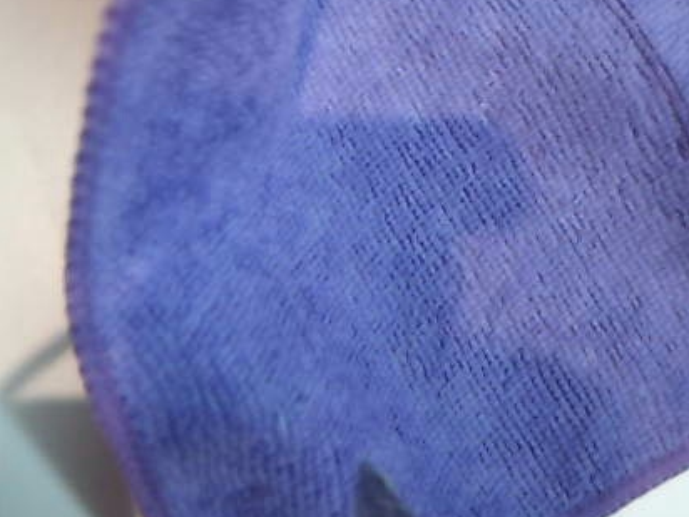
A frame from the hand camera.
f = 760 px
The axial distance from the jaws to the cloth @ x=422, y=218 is 8 cm.
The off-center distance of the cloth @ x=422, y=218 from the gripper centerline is 5 cm to the right.
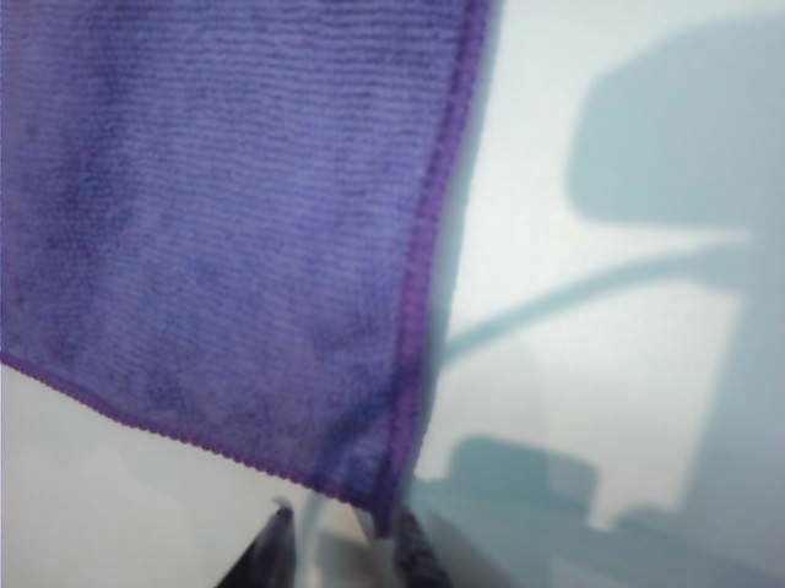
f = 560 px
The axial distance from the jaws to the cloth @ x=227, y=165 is 6 cm.
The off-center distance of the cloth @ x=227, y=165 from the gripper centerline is 3 cm to the left.
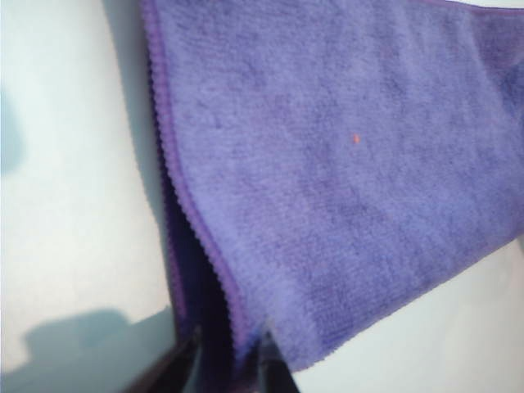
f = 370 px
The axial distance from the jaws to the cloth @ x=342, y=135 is 8 cm.
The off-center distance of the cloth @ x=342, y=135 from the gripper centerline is 4 cm to the right.
